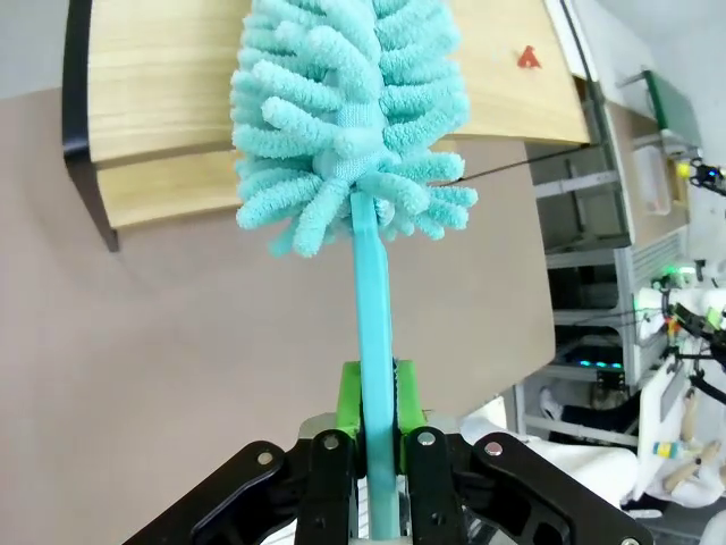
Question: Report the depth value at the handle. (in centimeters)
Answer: 12

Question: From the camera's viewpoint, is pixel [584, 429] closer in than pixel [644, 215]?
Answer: No

